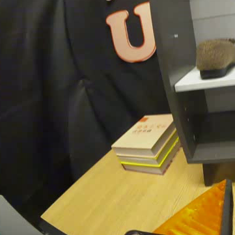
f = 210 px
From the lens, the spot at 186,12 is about 50.5 centimetres away.
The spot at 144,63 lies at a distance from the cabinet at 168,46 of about 50.2 centimetres.
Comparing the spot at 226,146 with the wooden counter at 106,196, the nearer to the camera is the spot at 226,146.
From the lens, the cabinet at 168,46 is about 39.4 centimetres away.
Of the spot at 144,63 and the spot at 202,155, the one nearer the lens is the spot at 202,155.
